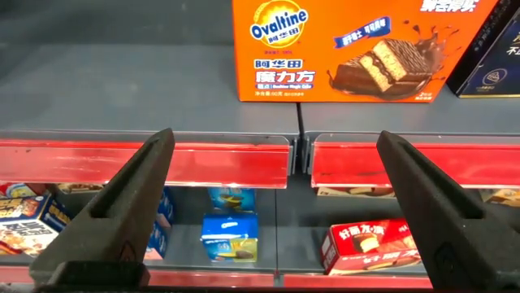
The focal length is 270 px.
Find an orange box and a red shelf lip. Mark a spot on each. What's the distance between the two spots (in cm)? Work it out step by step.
Orange box: at (326, 50), depth ≈ 19.8 cm
Red shelf lip: at (210, 163), depth ≈ 21.6 cm
Offset in the image plane ≈ 12.4 cm
Depth offset = 21.6 - 19.8 = 1.8 cm
Straight-line distance = √(offset in the image plane² + depth offset²) = √(12.4² + 1.8²) = 12.5 cm
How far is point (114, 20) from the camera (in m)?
0.34
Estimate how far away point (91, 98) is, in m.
0.25
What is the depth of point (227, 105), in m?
0.24
